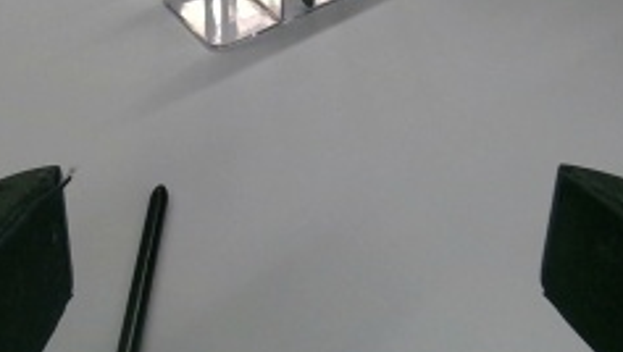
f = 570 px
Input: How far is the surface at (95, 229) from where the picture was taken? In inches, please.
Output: 8.5 inches
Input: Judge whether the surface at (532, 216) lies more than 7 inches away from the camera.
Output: Yes
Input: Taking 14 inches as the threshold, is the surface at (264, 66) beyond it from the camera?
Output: No
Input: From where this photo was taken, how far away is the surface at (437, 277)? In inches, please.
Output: 8.6 inches
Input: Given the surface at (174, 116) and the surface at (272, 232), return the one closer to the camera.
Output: The surface at (272, 232)
